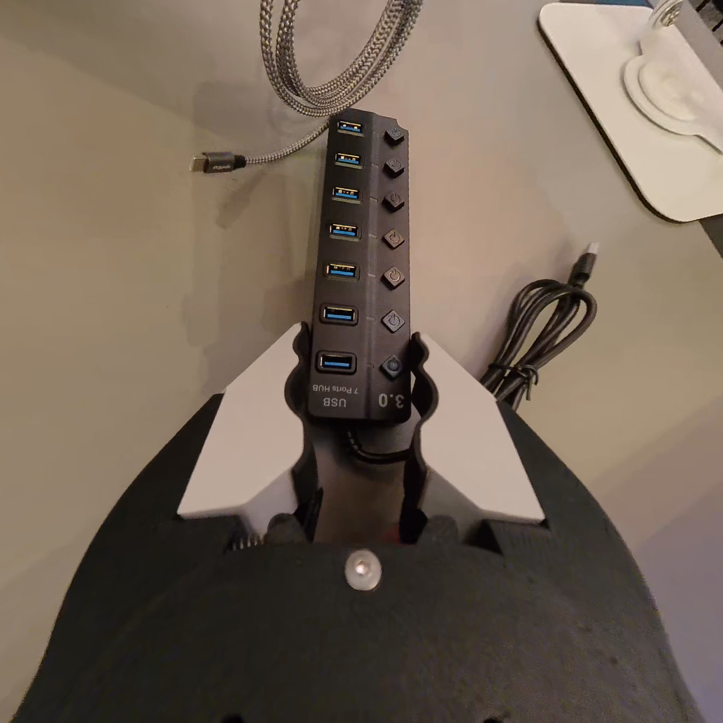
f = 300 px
How far from the camera would you say the plug located at x=586, y=262 is?
a. 4.9 inches b. 3.4 inches c. 2.3 inches d. 7.1 inches
Answer: d
Estimate how far from the lens the long black USB hub located at x=365, y=250 is.
a. 10.2 inches b. 5.7 inches
Answer: b
Looking at this photo, what's the depth of pixel x=91, y=444?
a. 4.9 inches b. 2.4 inches
Answer: a
how far is the long black USB hub located at x=365, y=250 from pixel x=414, y=592 in real life
a. 1.2 inches b. 2.5 inches c. 11.1 inches d. 5.2 inches
Answer: d
Which is further off, pixel x=499, y=118 or pixel x=92, y=257?
a. pixel x=92, y=257 b. pixel x=499, y=118
Answer: b
What's the 3D distance the plug located at x=586, y=262 to pixel x=92, y=257?
a. 6.8 inches b. 2.8 inches c. 4.4 inches d. 10.4 inches
Answer: d
Depth-wise, pixel x=478, y=2 or pixel x=637, y=310: which comes first?
a. pixel x=478, y=2 b. pixel x=637, y=310
Answer: b
